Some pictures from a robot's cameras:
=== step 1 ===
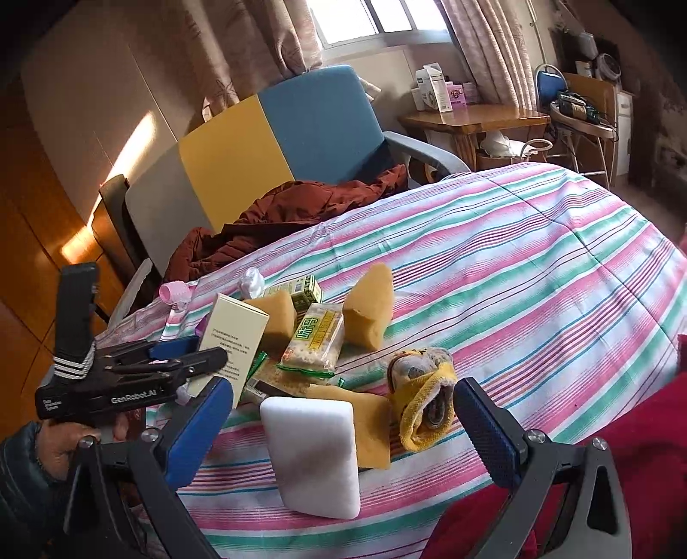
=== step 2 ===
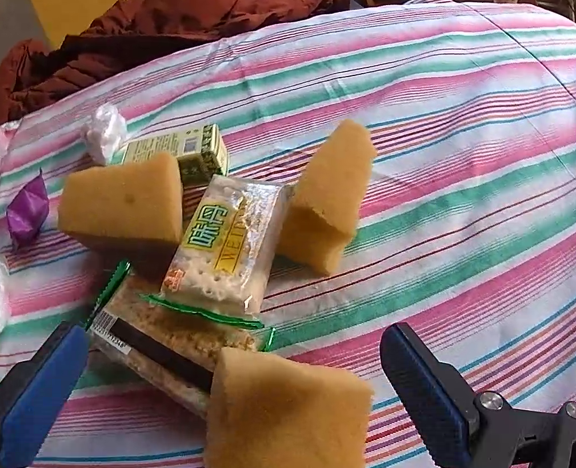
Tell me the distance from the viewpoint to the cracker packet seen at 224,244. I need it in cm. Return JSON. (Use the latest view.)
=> {"result_cm": 18.5}
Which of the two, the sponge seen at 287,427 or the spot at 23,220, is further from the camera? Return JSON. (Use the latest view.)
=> {"result": "spot at 23,220"}
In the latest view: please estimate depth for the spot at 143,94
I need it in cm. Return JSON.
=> {"result_cm": 31.9}
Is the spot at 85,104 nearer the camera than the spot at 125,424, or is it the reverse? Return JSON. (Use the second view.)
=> {"result": "spot at 125,424"}
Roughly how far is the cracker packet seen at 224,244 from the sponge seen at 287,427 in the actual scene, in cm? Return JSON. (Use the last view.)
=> {"result_cm": 10.0}
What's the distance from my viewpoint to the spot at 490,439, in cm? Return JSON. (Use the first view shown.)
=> {"result_cm": 7.4}
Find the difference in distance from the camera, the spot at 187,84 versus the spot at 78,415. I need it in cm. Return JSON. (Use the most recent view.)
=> {"result_cm": 15.3}
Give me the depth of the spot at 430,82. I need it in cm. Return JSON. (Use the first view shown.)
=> {"result_cm": 78.5}
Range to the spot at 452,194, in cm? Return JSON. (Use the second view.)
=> {"result_cm": 21.6}
